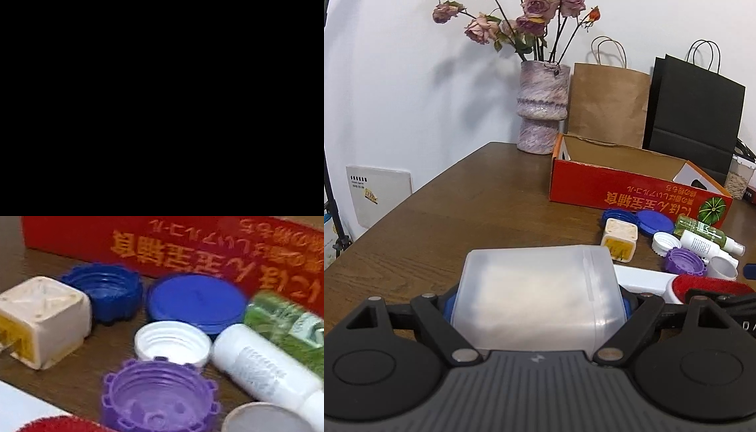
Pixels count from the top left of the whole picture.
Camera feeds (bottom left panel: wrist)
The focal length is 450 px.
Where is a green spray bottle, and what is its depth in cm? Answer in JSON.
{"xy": [321, 343], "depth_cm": 24.2}
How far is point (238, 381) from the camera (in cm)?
23.4
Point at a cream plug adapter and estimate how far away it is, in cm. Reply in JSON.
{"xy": [43, 318], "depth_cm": 22.9}
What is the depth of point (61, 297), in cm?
24.6
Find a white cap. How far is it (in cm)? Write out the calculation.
Pixel: (173, 340)
Edge pixels: (134, 336), (211, 348)
Apparent size = √((211 - 134)² + (348 - 336)²) = 78 px
Actual size ≈ 4.3 cm
Distance = focal length × actual size / apparent size = 450 × 4.3 / 78 = 24.8 cm
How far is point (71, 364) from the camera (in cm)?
25.1
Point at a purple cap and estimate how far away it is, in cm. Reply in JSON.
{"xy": [161, 401], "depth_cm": 20.7}
